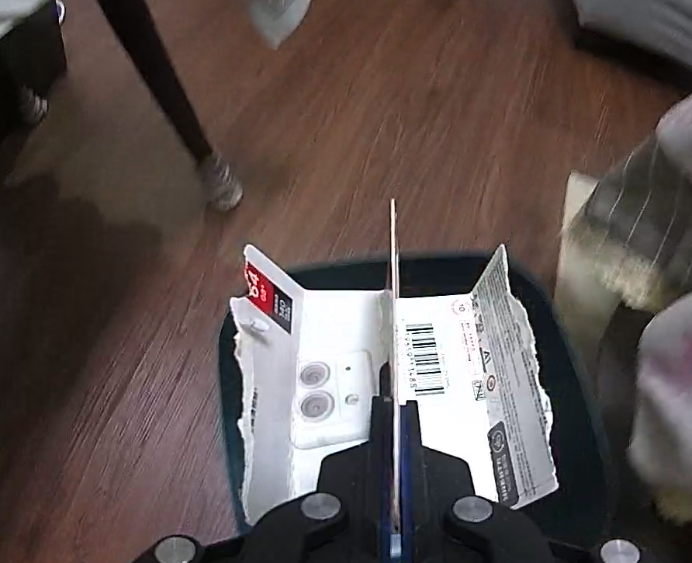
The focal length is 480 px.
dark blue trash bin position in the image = <577, 391>
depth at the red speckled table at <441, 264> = Red speckled table not found.
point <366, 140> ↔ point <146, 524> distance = 0.644 metres.
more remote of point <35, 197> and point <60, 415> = Point <35, 197>.
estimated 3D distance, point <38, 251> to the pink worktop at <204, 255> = Pink worktop not visible.
